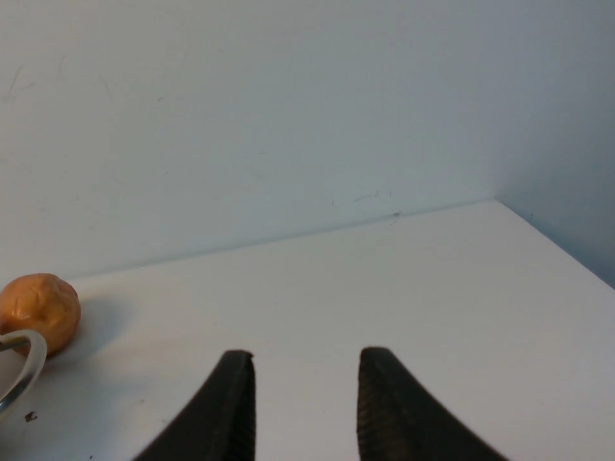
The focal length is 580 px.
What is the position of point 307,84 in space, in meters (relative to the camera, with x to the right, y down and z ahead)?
(0.000, -0.138, 0.549)

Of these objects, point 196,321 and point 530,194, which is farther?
point 530,194

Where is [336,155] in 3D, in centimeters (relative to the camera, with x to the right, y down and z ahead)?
(2.9, -7.5, 58.8)

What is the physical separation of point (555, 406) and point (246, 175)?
0.347 meters

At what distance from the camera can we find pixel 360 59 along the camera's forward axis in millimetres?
547

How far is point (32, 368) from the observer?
0.314 meters

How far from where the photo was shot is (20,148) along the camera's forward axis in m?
0.533

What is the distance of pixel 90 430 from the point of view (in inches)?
15.07

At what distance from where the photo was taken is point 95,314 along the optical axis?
20.35 inches

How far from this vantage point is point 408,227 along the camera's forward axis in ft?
1.970

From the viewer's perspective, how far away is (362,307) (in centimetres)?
47.8

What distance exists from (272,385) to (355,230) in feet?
0.800

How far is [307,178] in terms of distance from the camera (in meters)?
0.594

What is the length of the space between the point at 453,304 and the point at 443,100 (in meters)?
0.218

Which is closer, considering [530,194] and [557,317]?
[557,317]

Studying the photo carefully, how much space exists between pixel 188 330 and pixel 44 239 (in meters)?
0.208

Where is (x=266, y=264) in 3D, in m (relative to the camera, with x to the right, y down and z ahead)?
(-0.040, 0.034, 0.565)

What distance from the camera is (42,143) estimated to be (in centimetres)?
53.5

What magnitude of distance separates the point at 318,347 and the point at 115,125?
0.283 meters

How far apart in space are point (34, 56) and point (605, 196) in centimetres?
60.0

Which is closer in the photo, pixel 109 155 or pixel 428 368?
pixel 428 368
